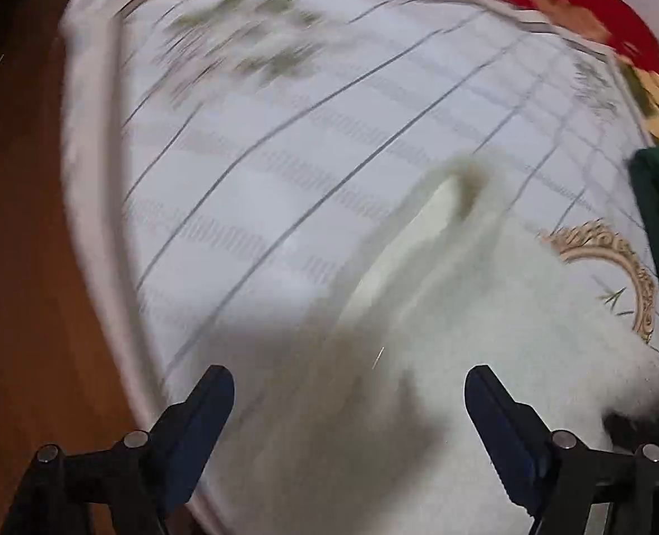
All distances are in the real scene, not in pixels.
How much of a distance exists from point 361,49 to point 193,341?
234 millimetres

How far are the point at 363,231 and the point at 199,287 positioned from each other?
97mm

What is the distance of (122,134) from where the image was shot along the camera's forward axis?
187 millimetres

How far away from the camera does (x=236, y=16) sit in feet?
0.675

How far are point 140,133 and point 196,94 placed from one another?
4.5 cm

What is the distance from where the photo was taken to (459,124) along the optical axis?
232 mm

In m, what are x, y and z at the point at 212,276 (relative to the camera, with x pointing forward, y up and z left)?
(0.184, -0.005, 0.065)

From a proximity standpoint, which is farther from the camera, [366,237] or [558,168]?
[558,168]

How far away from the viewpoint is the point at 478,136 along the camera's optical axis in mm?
235

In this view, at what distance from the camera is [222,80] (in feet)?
0.649

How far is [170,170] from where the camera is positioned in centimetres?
18.8

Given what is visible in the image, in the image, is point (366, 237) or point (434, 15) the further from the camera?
point (434, 15)

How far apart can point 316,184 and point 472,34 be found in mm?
251

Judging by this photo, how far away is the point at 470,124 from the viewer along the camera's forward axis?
0.776 feet

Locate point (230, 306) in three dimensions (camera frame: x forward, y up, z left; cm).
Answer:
(18.3, -2.1, 5.5)

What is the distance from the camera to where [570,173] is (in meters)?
0.254

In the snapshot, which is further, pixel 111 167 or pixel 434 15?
pixel 434 15

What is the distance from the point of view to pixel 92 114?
18.3 centimetres

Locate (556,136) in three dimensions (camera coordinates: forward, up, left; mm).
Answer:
(260, 127, -215)

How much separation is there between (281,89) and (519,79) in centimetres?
24.1

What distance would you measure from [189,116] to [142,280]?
107mm
